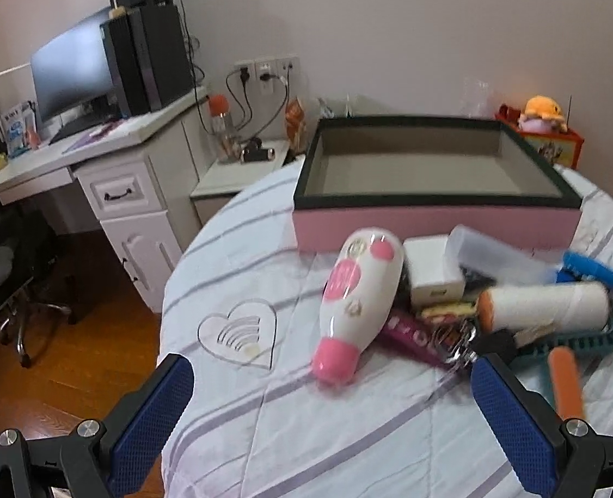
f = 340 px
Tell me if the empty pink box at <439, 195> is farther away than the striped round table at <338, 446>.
yes
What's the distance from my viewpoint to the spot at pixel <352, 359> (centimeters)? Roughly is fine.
Around 20 centimeters.
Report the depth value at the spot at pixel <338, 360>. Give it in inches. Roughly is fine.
Somewhere near 8 inches.
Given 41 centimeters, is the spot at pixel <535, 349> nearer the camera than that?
yes
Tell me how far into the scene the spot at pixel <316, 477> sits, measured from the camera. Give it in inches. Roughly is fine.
6 inches from the camera.
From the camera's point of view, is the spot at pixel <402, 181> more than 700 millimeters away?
no
